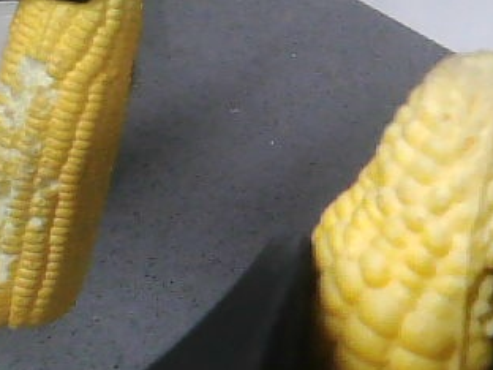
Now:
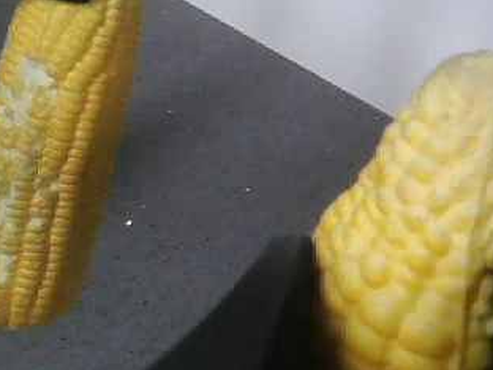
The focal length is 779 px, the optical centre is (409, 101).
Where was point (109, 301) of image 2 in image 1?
[264, 201]
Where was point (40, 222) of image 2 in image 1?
moved
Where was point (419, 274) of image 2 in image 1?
moved
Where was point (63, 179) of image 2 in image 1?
moved
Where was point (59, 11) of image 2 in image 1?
moved
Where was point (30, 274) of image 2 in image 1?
moved
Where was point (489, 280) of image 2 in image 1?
moved
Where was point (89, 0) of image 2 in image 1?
moved
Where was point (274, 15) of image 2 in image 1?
out of view
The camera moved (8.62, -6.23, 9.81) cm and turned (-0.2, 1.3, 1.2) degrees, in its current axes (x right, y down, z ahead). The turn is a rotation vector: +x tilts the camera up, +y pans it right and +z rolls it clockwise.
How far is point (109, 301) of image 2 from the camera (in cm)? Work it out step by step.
In image 1: (264, 201)
Lens distortion: small
Corrected for the turn = (264, 201) rotated by (0.2, -1.3, -1.2) degrees = (248, 202)
Disparity in x = 248 − 109 = 139 px
Pixels from centre = 248 − 409 = -161 px
Depth = (focal length × move right − pixels from centre × move ahead) / disparity = (779 × 8.62 − (-161) × 9.81) / 139 = (6714.98 − (-1579.41)) / 139 = 8294.39 / 139 = 59.7 cm
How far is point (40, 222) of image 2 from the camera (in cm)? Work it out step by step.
In image 1: it moved, so can't triangulate
Depth ≈ 30.0 cm
